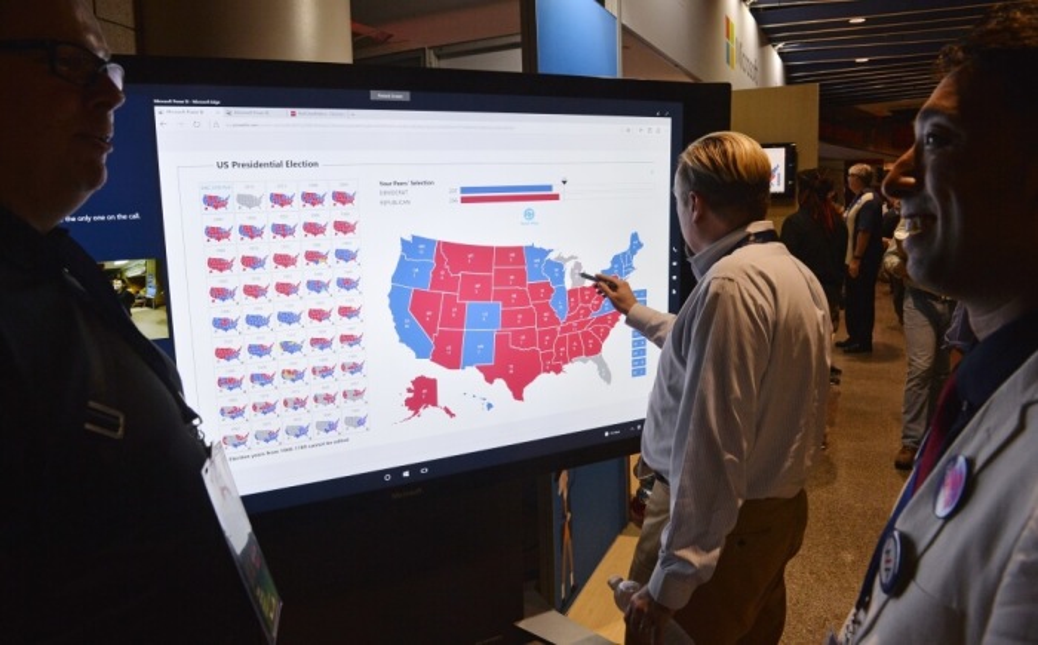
Q: what is distance of the shirt sleeve at (712, 435) to the camera
I need it in metres.
A: around 1.73 m
Q: What's the as-the-crow-flies distance from the white dress shirt at (733, 399) to the shirt sleeve at (712, 435) in metres?
A: around 0.08 m
Q: For this image, determine the depth of the white dress shirt at (733, 399). I need it in metres.
A: around 1.74 m
Q: Any idea how far the spot at pixel (398, 217) is from the spot at pixel (424, 476) in metres?
A: around 0.44 m
